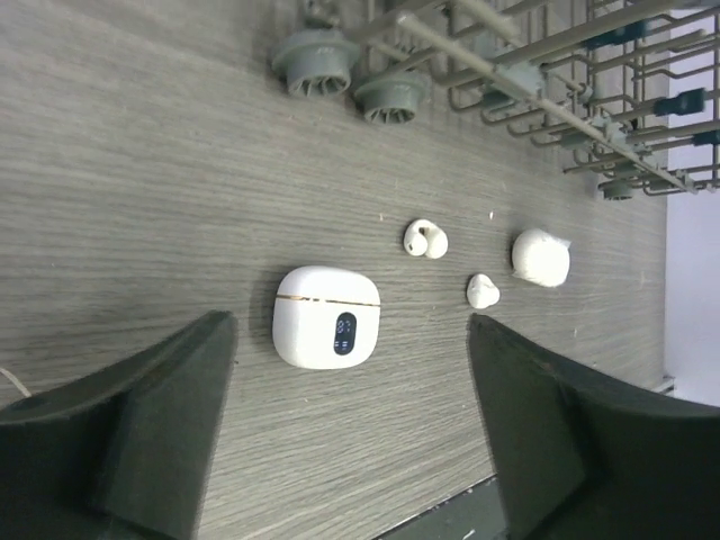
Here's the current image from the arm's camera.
1. Is pixel (479, 118) nearer the camera than the table seen at (135, 169), or is it the reverse? Answer in JSON.
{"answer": "table seen at (135, 169)"}
2. Is the closed charging case seen at (326, 317) nearer the camera than pixel (677, 278), or is it the reverse? Answer in JSON.
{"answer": "closed charging case seen at (326, 317)"}
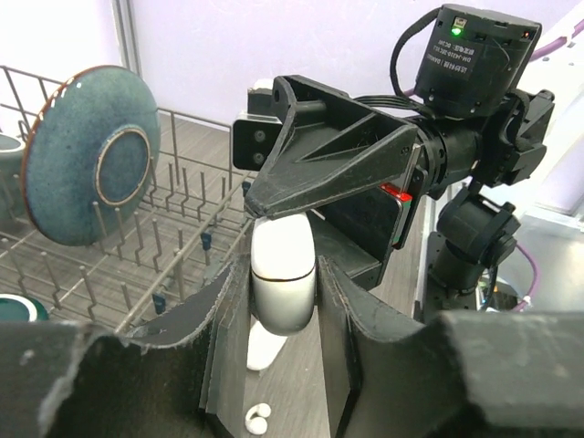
3. Is the case seen at (285, 279) nearer the camera than pixel (396, 154), or is it the reverse? Answer in JSON.
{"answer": "case seen at (285, 279)"}
4. Is pixel (558, 84) nearer the camera than pixel (117, 13), or is it the reverse? Answer in JSON.
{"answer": "pixel (558, 84)"}
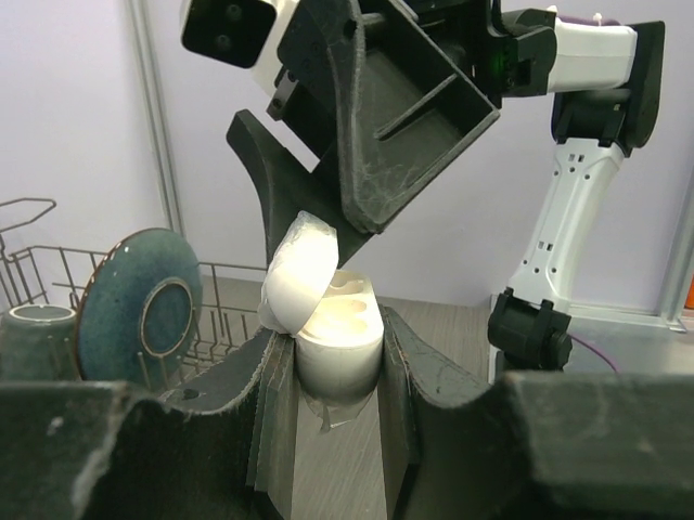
5. Is pixel (425, 386) nearer the camera than the white charging case seen at (338, 351), or is it the reverse? Answer in JSON.
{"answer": "pixel (425, 386)"}
6. Is pixel (651, 256) nearer the camera than pixel (433, 130), or is it the reverse? Answer in JSON.
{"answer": "pixel (433, 130)"}
